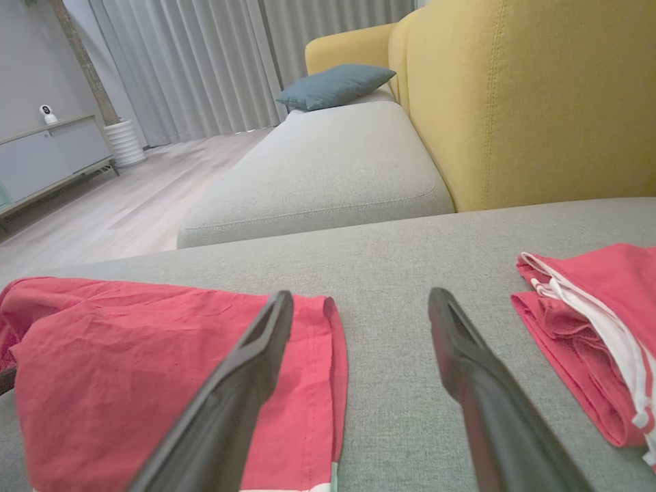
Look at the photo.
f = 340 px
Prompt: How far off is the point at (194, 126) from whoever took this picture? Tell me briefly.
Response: In this image, the depth of the point at (194, 126) is roughly 394 centimeters.

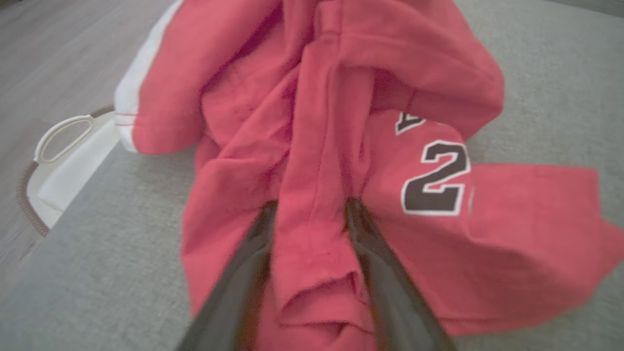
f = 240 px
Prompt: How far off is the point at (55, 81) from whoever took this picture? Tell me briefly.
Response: In this image, the depth of the point at (55, 81) is roughly 70 centimeters.

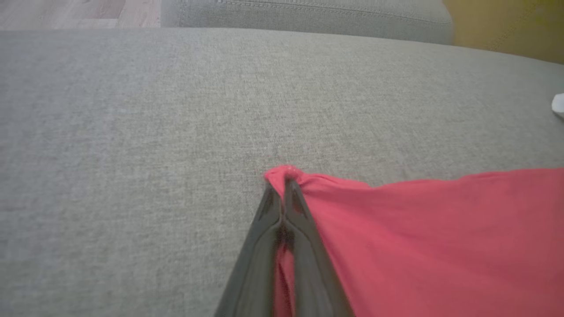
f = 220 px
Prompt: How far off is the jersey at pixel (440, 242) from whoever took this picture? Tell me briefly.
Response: In this image, the depth of the jersey at pixel (440, 242) is roughly 9 centimeters.

